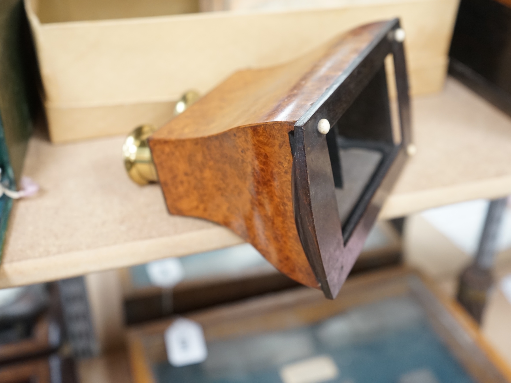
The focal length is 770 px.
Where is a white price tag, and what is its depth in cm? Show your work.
Pixel: (185, 343)
Opposite edges: (179, 319), (190, 364)
Span in the image = sqrt((190 - 179)^2 + (364 - 319)^2) = 46 px
Physical span: about 4.3 cm
Depth = focal length * physical span / span in the image = 770 * 4.3 / 46 = 72.0 cm
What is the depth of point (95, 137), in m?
0.580
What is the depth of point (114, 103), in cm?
56.6
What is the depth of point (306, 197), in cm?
41.2
